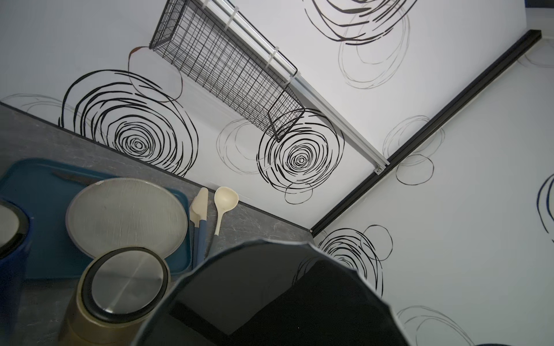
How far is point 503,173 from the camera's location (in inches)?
20.51

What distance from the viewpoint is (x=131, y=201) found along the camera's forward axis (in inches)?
16.82

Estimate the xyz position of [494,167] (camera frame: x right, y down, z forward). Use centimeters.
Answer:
(61.2, -2.1, 53.9)

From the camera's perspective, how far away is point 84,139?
0.503 m

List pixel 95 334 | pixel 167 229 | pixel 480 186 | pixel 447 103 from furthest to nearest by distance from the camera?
pixel 447 103, pixel 480 186, pixel 167 229, pixel 95 334

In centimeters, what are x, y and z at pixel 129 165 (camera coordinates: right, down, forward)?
(-37.7, -2.3, 50.0)

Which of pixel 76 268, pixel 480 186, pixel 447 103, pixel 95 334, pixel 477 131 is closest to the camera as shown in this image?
pixel 95 334

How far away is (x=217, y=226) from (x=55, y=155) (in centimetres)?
36.8

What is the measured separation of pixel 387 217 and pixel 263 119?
55.3 centimetres

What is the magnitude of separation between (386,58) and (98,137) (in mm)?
809

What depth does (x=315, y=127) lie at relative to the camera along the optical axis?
0.631 metres

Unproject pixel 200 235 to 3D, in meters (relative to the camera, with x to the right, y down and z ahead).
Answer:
(-0.177, 0.134, 0.459)

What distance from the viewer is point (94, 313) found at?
0.135m

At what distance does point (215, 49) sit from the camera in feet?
1.464

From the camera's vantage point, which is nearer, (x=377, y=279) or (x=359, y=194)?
(x=377, y=279)

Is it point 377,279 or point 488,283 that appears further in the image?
point 377,279

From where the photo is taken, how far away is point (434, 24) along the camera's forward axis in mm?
517

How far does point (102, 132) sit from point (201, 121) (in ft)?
0.824

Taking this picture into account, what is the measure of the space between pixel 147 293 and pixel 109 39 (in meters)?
0.515

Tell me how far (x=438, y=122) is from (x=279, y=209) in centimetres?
64.9

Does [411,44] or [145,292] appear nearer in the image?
[145,292]

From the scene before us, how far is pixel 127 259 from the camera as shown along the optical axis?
0.168 meters

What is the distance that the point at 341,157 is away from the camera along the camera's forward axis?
720 millimetres
